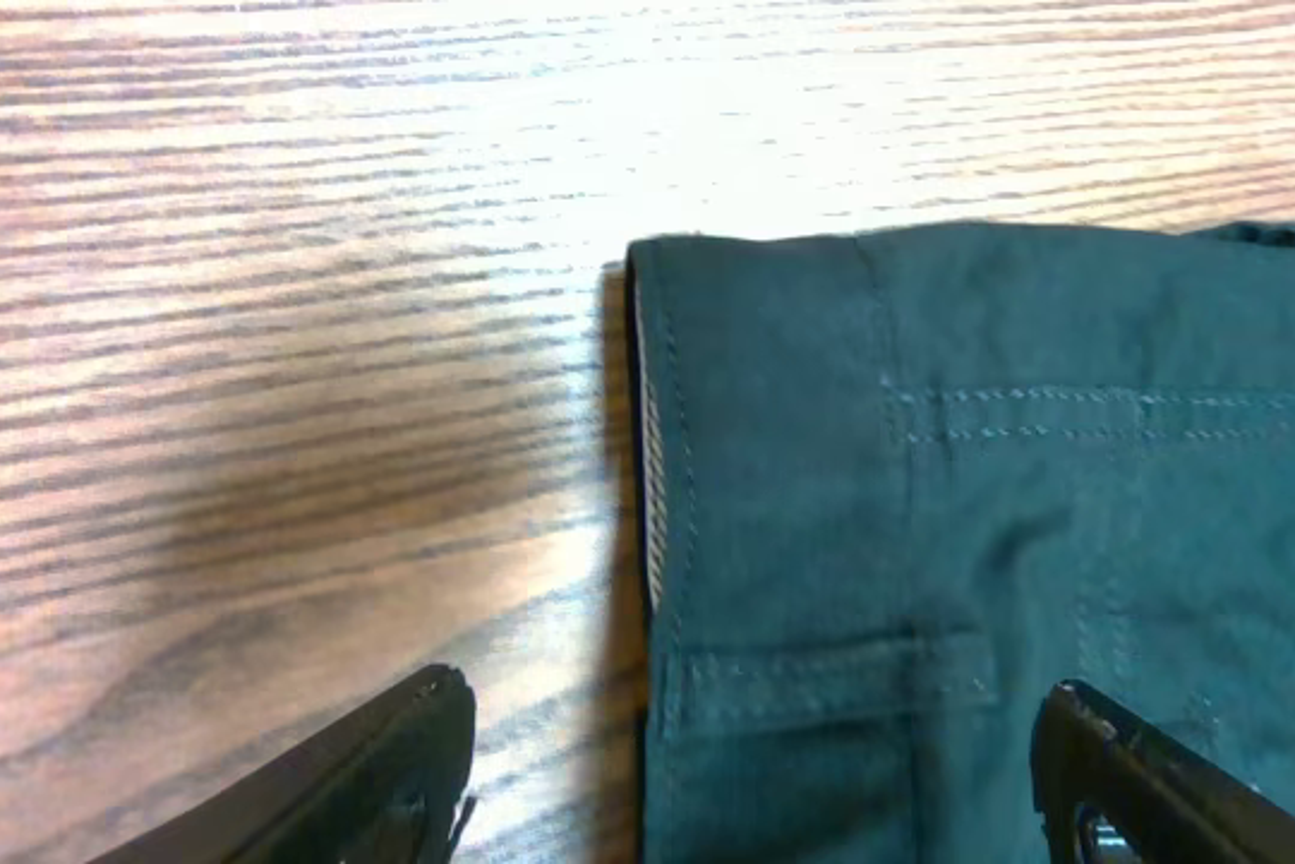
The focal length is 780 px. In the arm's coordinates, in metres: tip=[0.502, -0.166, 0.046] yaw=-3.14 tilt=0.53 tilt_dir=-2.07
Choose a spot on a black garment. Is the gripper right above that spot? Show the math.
Black garment: at (1111, 457)
Spot straight below the gripper: (713, 657)
Offset right in the image ≈ 0.075 m
Offset up in the image ≈ 0.030 m
Image right, in the arm's axes = (cos(yaw), sin(yaw)) = (cos(-3.14), sin(-3.14)) = (-1.000, -0.002)
Image up, in the arm's axes = (-sin(yaw), cos(yaw)) = (0.002, -1.000)
Move = offset right * image right + offset up * image up = 0.075 * (-1.000, -0.002) + 0.030 * (0.002, -1.000) = (-0.075, -0.030) m
New position = tip + move = (0.502, -0.166) + (-0.075, -0.030) = (0.427, -0.196) m
Length of the move = sqrt((-0.075)^2 + (-0.030)^2) = 0.081 m
Lined up (within 0.02 m)? 0.081 >= 0.02, so no
